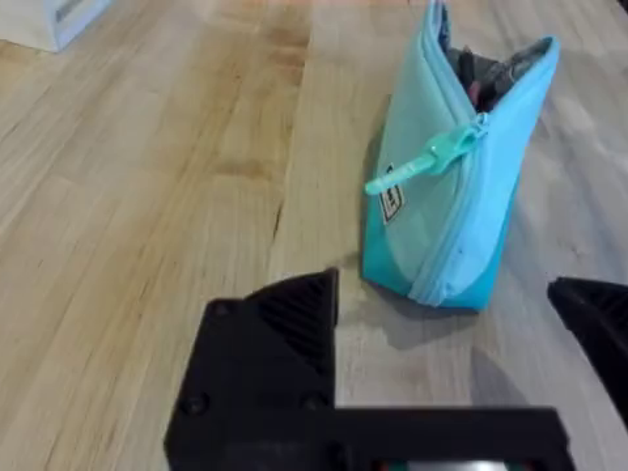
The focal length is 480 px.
In terms of distance to the camera, which is greater: the light blue fabric zip pouch near (452, 196) or the surface at (69, 85)? Answer: The surface at (69, 85)
Tell me the distance between the surface at (219, 47) and the light blue fabric zip pouch near (452, 196). Give it in cm. Answer: 27.6 centimetres
camera to the surface at (219, 47) distance pls
Give it in cm. Answer: 41.3 centimetres
Which is closer: the surface at (556, 244), the surface at (421, 115)? Answer: The surface at (421, 115)
